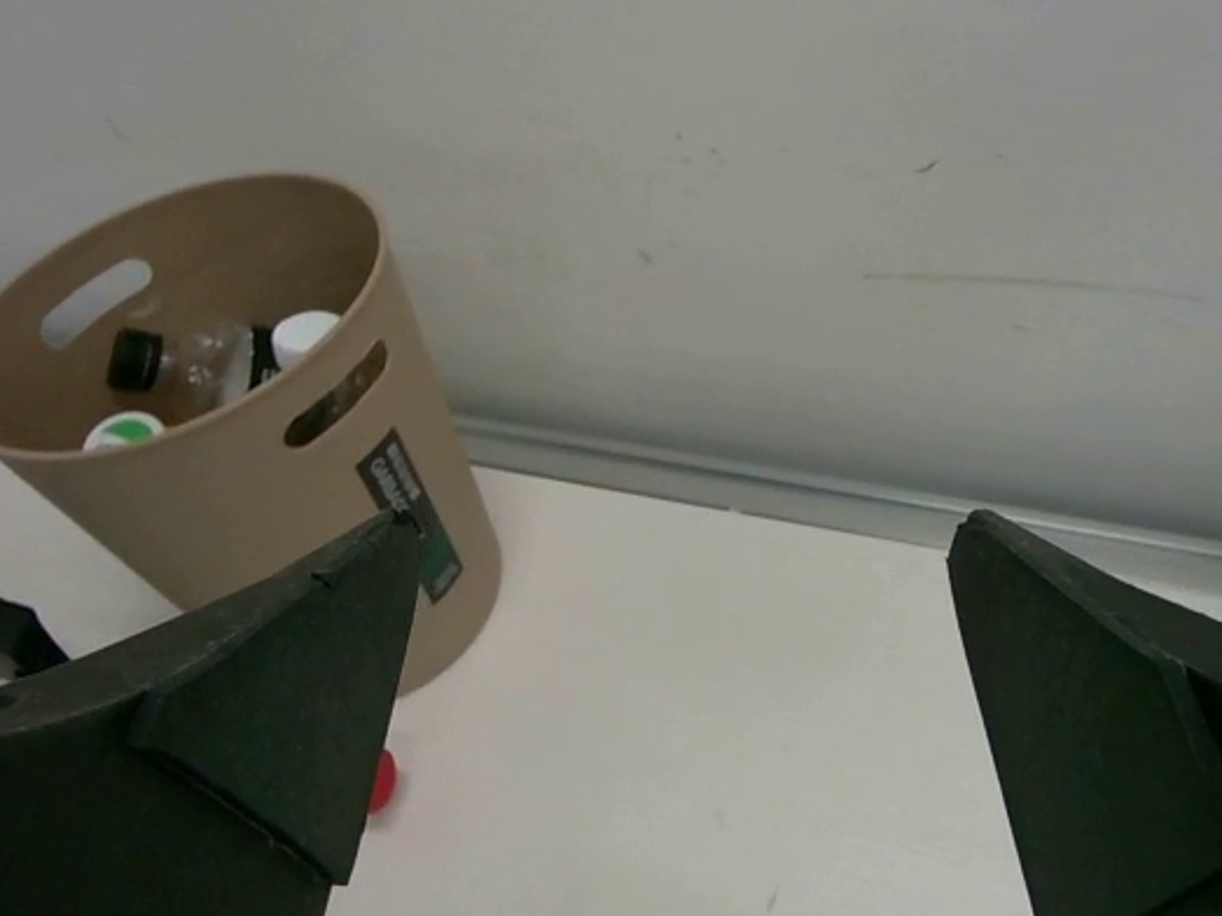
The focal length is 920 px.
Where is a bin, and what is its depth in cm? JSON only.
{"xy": [213, 503], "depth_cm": 37.3}
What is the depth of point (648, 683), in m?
0.51
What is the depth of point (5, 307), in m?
0.42
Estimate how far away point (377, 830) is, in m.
0.47
